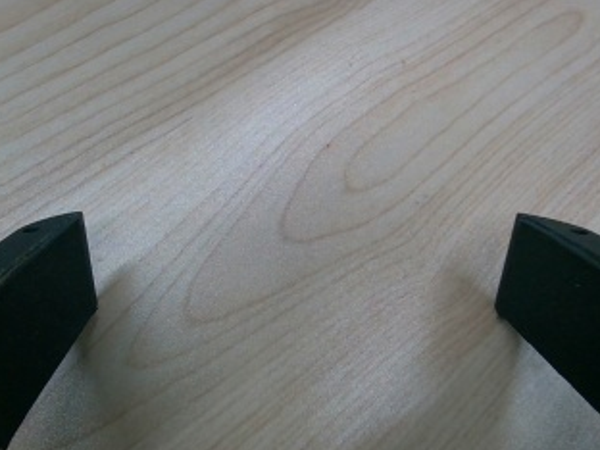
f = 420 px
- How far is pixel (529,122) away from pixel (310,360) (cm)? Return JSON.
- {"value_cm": 9.5}
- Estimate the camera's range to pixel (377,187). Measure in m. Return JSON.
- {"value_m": 0.115}
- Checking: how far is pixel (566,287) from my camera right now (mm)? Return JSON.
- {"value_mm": 73}
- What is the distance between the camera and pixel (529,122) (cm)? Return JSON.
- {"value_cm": 12.9}
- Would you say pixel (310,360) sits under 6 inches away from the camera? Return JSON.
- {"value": true}
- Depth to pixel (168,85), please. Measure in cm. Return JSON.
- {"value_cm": 12.4}
